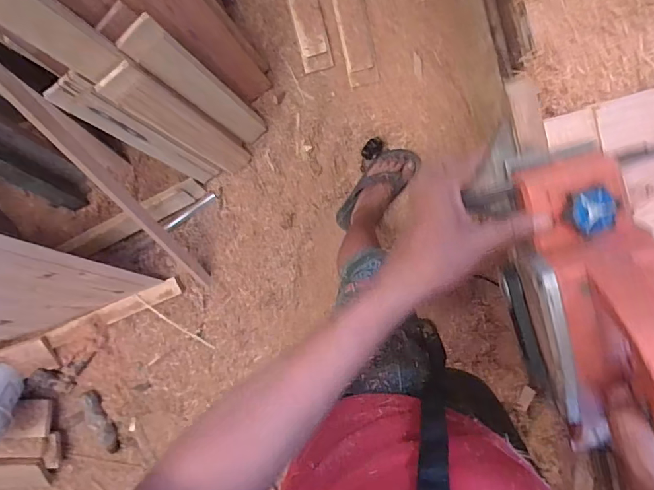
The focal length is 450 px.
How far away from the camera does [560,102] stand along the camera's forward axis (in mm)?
528

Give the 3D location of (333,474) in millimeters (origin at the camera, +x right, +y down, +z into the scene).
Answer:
(6, 205, 406)

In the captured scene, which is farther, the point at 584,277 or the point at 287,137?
the point at 287,137

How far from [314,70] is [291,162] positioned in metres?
0.255

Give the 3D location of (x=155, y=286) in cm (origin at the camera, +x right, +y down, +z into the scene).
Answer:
(-52.3, 12.6, 138.3)

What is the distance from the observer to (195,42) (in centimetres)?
95.7

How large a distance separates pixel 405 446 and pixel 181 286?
1.096 metres

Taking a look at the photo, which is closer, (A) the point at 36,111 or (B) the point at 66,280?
(A) the point at 36,111

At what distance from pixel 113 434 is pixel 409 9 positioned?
1.629m

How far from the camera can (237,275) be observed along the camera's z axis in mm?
1360

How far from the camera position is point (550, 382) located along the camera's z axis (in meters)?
0.380

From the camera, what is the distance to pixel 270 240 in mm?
1331

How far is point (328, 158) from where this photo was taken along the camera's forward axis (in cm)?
129.2

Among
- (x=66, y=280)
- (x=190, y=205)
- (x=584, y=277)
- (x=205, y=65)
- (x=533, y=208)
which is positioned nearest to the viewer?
(x=584, y=277)

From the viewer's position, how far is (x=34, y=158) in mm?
1207

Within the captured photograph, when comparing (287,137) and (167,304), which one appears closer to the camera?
(287,137)

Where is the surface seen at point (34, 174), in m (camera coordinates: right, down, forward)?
(-0.799, -0.194, 1.236)

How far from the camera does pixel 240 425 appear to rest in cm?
31.7

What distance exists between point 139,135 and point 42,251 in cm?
34.5

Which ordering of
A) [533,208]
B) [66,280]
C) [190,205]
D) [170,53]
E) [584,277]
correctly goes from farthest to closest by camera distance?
[190,205] → [66,280] → [170,53] → [533,208] → [584,277]

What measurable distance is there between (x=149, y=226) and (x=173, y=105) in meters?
0.340

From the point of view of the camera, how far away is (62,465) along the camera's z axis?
1685 millimetres

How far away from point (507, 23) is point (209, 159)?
0.805 m
